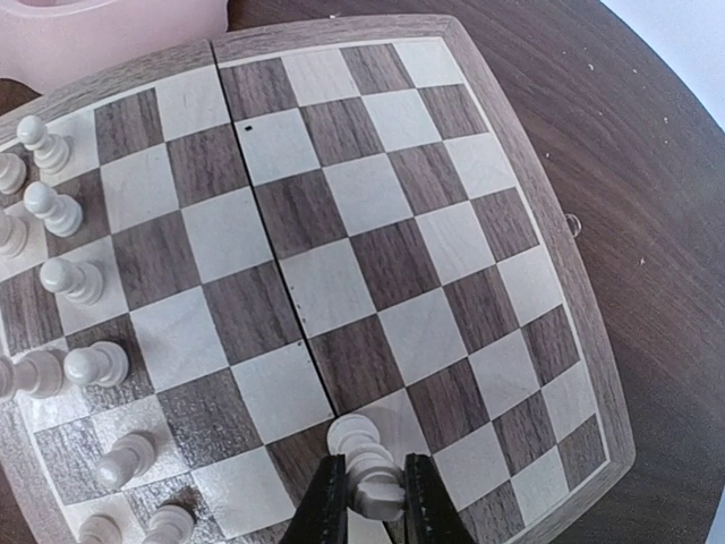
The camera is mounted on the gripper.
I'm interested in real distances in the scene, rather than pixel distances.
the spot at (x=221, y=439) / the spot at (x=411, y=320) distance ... 0.084m
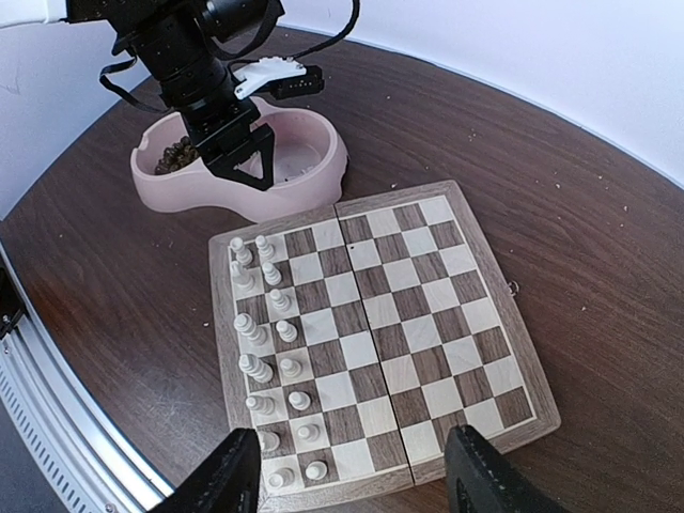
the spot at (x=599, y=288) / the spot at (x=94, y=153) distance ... 0.784m
